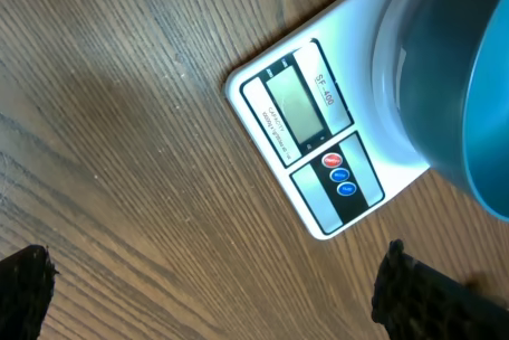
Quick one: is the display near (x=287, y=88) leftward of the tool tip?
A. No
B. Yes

A.

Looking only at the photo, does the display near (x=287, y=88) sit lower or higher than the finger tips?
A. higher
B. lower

A.

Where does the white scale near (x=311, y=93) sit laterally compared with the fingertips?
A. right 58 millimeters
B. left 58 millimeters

A.

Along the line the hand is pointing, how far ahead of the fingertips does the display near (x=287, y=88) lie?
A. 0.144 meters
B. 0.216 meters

A.

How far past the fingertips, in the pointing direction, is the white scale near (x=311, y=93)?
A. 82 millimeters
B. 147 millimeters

B.

